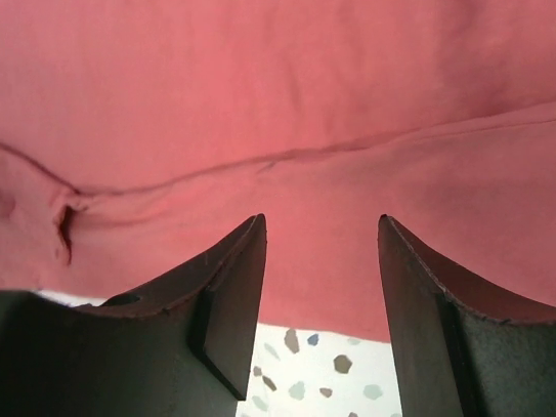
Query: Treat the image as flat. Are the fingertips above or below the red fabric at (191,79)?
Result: In the image, the fingertips are below the red fabric at (191,79).
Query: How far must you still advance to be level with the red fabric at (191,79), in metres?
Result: It's 0.136 m.
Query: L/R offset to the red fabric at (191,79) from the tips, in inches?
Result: 3.4 in to the left, approximately.
